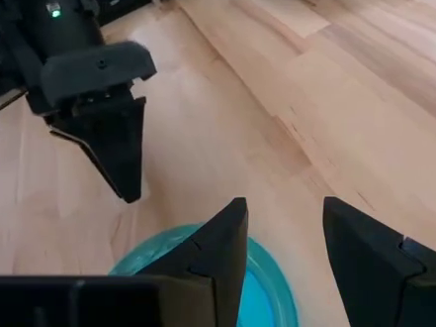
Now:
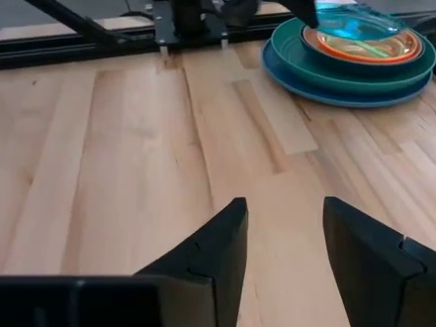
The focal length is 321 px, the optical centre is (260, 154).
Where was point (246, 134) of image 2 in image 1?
[260, 36]
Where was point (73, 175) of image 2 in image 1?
hidden
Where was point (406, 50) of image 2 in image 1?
out of view
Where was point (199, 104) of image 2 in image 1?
[206, 29]
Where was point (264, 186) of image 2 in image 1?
[293, 68]
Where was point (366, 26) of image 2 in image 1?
out of view
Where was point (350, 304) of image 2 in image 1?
on the gripper
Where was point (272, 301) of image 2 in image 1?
[334, 144]
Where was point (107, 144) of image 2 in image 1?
[140, 87]
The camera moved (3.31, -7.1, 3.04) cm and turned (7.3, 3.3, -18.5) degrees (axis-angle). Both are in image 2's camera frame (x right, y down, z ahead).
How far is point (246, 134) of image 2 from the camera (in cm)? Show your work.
Same point in image 1: (260, 36)
Lens distortion: small
Corrected for the turn = (260, 36) rotated by (-7.3, -3.3, 18.5) degrees = (272, 83)
Parallax in y = 83 − 134 = -51 px
Pixels from centre = 83 − 154 = -71 px
Depth = (focal length × move down − pixels from centre × move ahead) ÷ parallax = (321 × (-7.1) − (-71) × 3.04) ÷ (-51) = (-2279.1 − (-215.84)) ÷ (-51) = -2063.26 ÷ (-51) = 40.5 cm
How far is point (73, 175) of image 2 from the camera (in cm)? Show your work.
Same point in image 1: hidden, so can't triangulate
Depth by eye ≈ 34.7 cm
